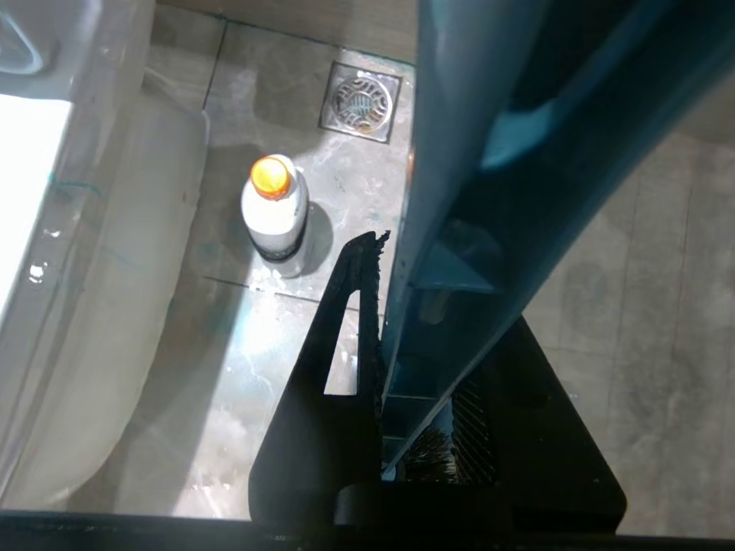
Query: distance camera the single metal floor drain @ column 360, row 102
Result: Approximately 0.728 meters.
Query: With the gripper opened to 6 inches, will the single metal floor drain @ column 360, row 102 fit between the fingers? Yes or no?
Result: Yes.
